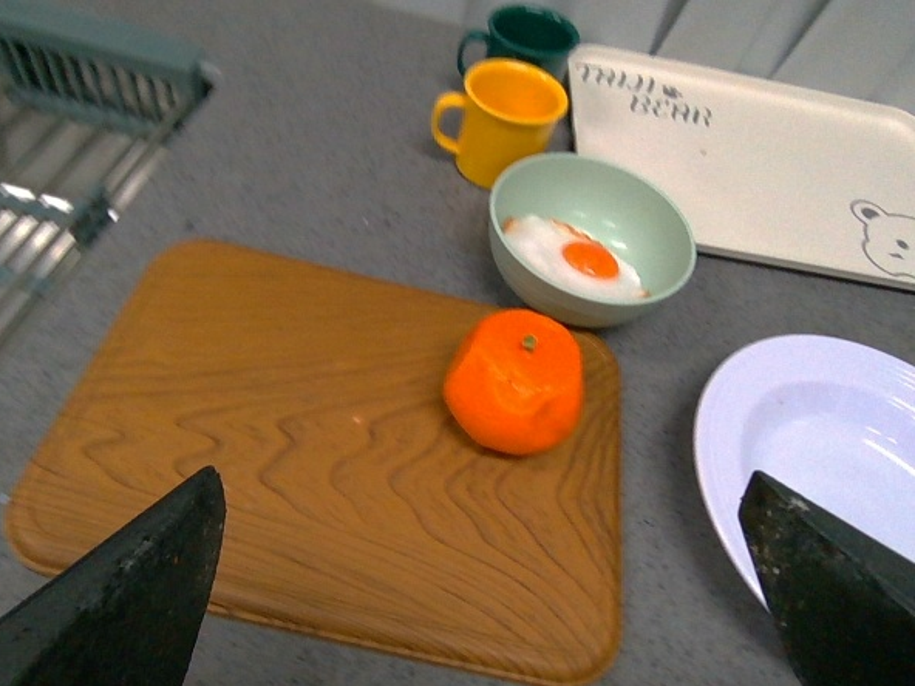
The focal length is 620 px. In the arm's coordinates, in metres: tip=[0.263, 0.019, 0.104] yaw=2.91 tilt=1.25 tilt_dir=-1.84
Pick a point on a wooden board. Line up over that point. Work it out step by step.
Wooden board: at (280, 448)
Where the gripper would land: below the image
Offset right in the image ≈ -0.057 m
Offset up in the image ≈ 0.132 m
Image right, in the arm's axes = (cos(yaw), sin(yaw)) = (cos(2.91), sin(2.91)) = (-0.973, 0.230)
Image up, in the arm's axes = (-sin(yaw), cos(yaw)) = (-0.230, -0.973)
Move = offset right × image right + offset up × image up = -0.057 × (-0.973, 0.230) + 0.132 × (-0.230, -0.973) = (0.025, -0.142) m
New position = tip + move = (0.263, 0.019) + (0.025, -0.142) = (0.288, -0.123) m
Distance to move = √(0.025² + (-0.142)²) = 0.144 m
Already lined up (within 0.02 m)? 0.144 ≥ 0.02, so no
